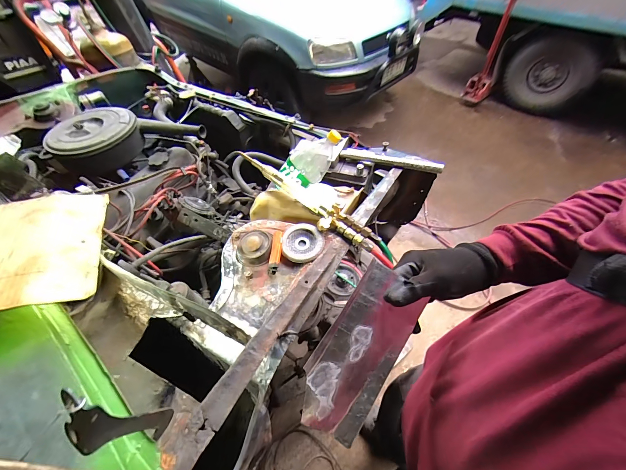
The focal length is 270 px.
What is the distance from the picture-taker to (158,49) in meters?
1.820

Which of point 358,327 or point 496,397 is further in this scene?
point 358,327

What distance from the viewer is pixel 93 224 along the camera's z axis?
41.6cm

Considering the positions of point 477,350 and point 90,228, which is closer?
point 477,350

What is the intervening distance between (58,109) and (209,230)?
71.2 cm

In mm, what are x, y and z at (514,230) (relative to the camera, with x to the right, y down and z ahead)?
(270, -6, 366)

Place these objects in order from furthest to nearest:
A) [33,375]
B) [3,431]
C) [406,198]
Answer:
[406,198], [33,375], [3,431]

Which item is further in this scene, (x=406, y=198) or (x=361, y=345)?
(x=406, y=198)

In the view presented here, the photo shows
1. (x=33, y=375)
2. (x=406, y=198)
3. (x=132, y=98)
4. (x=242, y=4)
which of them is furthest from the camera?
(x=242, y=4)

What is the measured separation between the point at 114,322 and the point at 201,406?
0.936ft

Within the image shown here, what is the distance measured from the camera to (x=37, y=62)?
1.661 metres

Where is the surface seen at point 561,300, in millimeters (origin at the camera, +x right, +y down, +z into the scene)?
(214, 56, 235)

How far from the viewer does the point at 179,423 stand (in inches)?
16.55

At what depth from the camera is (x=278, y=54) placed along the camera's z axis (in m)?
2.048

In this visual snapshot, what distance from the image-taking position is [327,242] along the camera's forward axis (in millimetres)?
523

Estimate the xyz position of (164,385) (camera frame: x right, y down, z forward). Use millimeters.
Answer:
(-246, 248, 451)

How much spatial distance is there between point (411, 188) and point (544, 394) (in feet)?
2.148

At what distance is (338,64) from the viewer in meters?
2.350

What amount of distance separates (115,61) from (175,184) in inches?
48.45

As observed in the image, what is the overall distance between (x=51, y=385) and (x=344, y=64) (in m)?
2.703

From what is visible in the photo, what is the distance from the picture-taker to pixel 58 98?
3.032ft

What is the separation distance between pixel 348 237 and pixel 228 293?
0.808ft

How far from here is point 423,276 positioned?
1.165 feet
